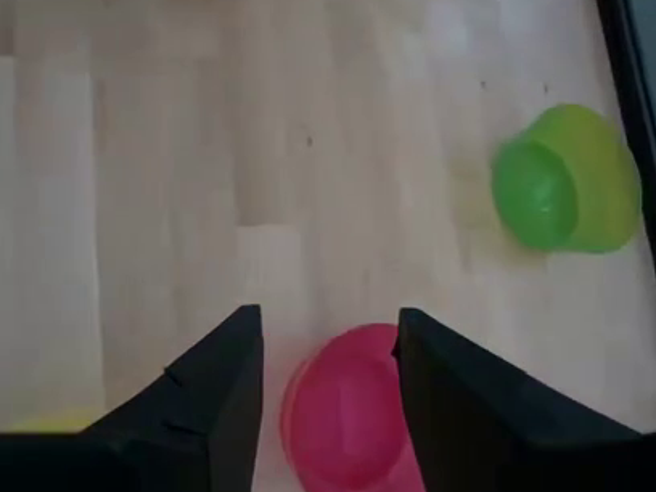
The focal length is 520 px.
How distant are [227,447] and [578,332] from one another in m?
0.440

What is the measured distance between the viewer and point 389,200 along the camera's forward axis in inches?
15.51

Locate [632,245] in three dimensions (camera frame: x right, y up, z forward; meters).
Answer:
(0.272, 0.001, 0.497)

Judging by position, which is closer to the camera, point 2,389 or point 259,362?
point 259,362

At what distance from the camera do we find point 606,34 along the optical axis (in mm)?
533

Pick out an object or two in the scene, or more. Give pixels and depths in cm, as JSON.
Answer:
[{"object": "pink-red bowl", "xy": [346, 423], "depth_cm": 34.7}]

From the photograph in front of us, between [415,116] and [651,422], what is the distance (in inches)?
12.83

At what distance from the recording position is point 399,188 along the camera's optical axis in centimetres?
39.9

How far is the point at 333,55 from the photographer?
396mm

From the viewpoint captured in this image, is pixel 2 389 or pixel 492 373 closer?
pixel 492 373

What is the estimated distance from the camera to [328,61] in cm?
39.3

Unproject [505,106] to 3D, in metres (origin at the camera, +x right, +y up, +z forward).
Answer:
(0.150, 0.119, 0.462)

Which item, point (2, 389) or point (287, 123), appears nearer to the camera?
point (2, 389)

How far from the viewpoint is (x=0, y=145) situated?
0.937 feet

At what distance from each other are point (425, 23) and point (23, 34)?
12.10 inches

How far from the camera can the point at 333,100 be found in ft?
1.274

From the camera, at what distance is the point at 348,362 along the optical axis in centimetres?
35.3

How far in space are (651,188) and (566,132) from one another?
123 mm
